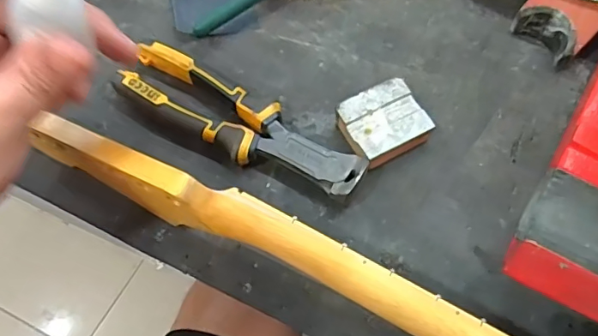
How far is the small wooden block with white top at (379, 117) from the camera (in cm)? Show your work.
Opposite edges: (346, 140), (417, 102)
True span parallel to the image plane ~ 6.4 cm
Span in pixels = sqrt((417 - 346)**2 + (140 - 102)**2) = 81 px
Focal length ~ 490 px
Depth = focal length * true span / span in pixels = 490 * 6.4 / 81 = 38.7 cm
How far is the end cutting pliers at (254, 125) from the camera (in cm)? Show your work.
Opposite edges: (139, 58), (352, 190)
True span parallel to the image plane ~ 19.2 cm
Span in pixels = sqrt((352 - 139)**2 + (190 - 58)**2) = 251 px
Depth = focal length * true span / span in pixels = 490 * 19.2 / 251 = 37.5 cm
